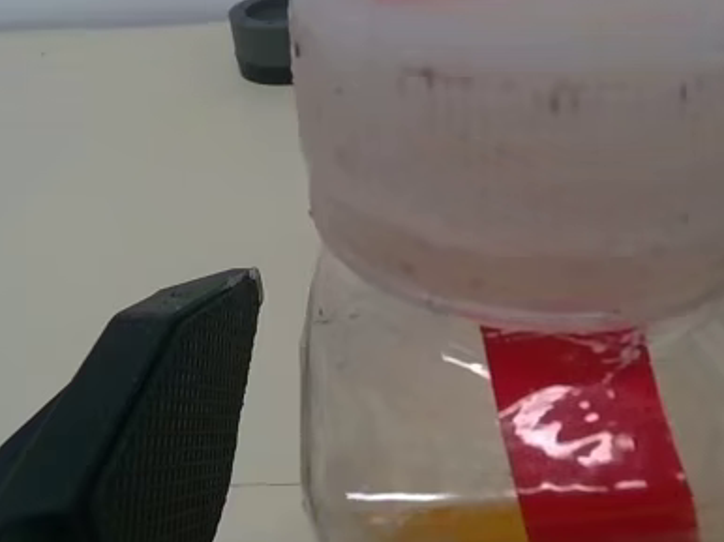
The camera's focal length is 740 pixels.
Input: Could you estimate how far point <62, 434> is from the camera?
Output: Around 6.5 centimeters
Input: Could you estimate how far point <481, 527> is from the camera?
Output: Around 6.7 centimeters
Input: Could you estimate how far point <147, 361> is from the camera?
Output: Around 7.2 centimeters
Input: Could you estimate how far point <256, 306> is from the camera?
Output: Around 10.3 centimeters
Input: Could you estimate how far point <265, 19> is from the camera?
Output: Around 41.3 centimeters
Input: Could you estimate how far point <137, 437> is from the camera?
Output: Around 6.7 centimeters
